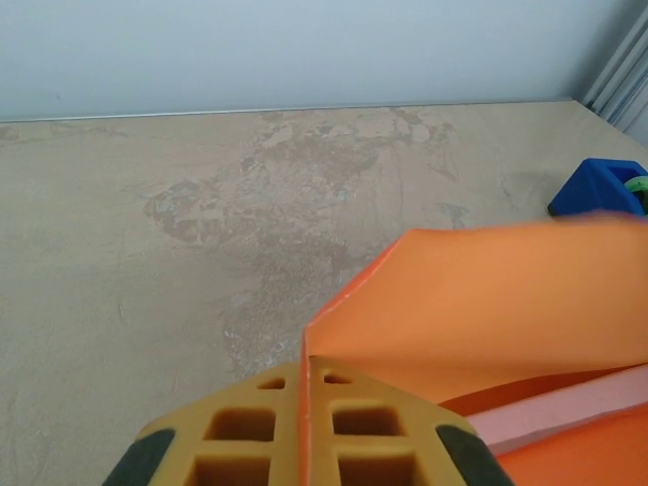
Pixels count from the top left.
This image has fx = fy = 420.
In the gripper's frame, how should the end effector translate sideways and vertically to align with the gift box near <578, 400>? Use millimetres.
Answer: 78 mm right and 24 mm down.
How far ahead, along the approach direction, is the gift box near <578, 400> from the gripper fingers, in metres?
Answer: 0.015 m.
